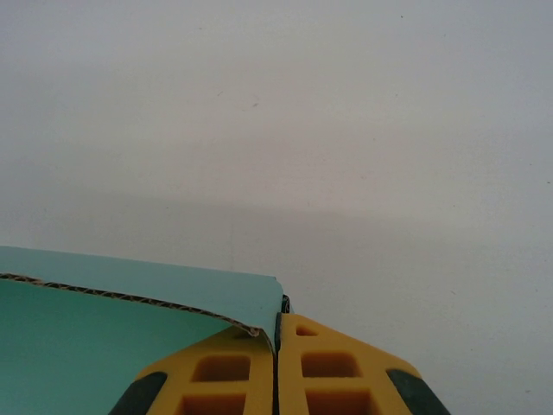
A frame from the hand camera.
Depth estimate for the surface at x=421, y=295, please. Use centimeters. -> 19.5 centimeters
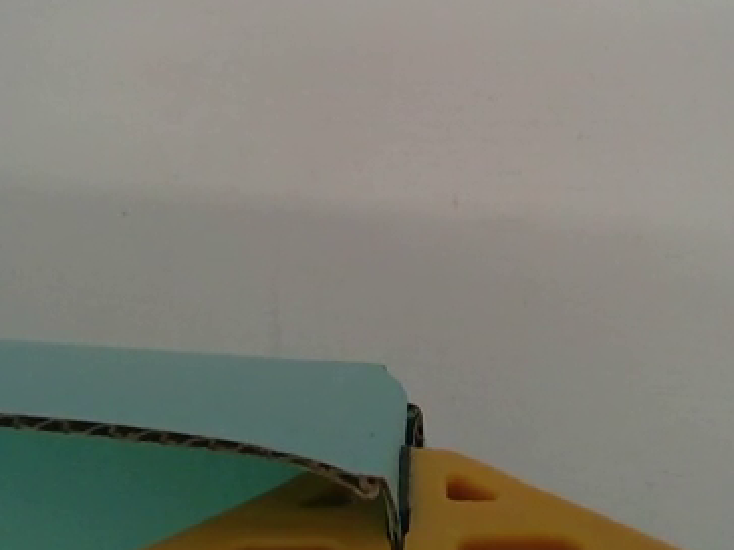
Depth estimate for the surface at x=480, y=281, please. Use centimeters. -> 22.2 centimeters
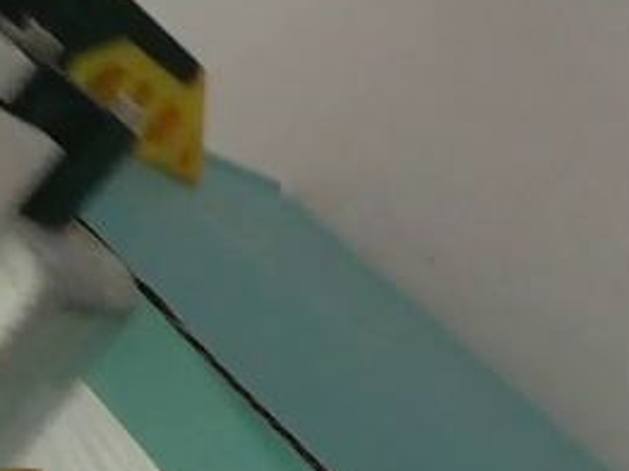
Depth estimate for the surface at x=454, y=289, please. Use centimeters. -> 27.2 centimeters
